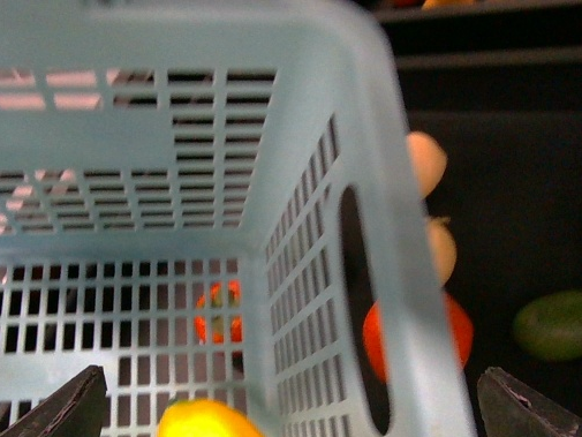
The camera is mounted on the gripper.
Prompt: Is the strip of image to the left of the pale blue slotted plastic basket at (x=425, y=346) wider than the strip to its right?
Response: yes

Prompt: A person stands in front of the camera, facing it. Which of their hands, right or left, is nearer to the pale blue slotted plastic basket at (x=425, y=346)?
Response: left

